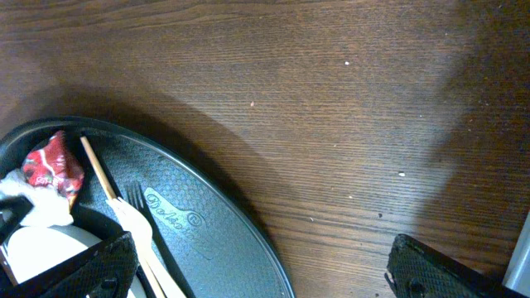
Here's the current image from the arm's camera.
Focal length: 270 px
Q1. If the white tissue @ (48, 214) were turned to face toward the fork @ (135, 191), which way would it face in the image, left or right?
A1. right

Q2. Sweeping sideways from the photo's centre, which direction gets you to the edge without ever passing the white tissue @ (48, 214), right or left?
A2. right

